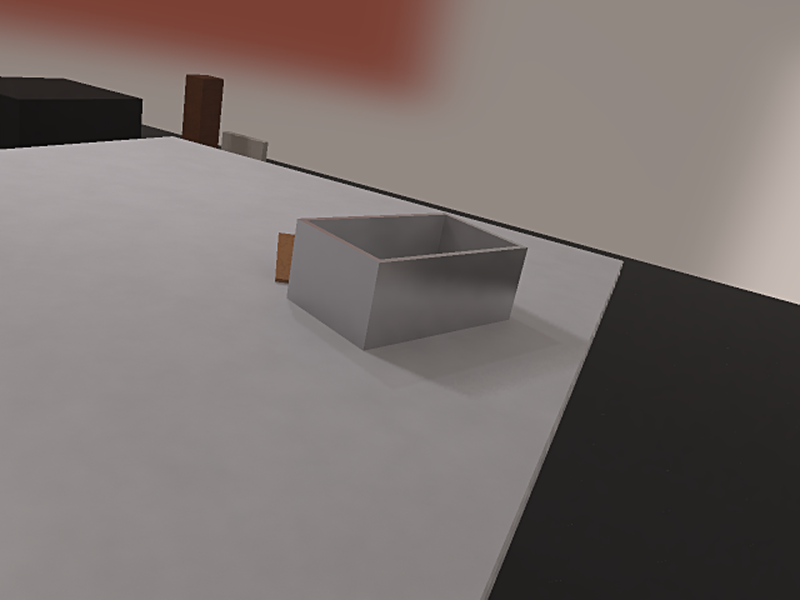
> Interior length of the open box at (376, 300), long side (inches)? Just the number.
9
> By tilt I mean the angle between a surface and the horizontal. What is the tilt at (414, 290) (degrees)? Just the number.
90
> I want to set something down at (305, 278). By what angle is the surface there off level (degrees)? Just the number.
90
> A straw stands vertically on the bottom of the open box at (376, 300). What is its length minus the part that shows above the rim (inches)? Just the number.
3
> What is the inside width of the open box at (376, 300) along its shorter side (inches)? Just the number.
5
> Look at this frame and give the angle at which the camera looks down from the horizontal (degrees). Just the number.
21
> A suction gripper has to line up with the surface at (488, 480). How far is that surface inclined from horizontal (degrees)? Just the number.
0
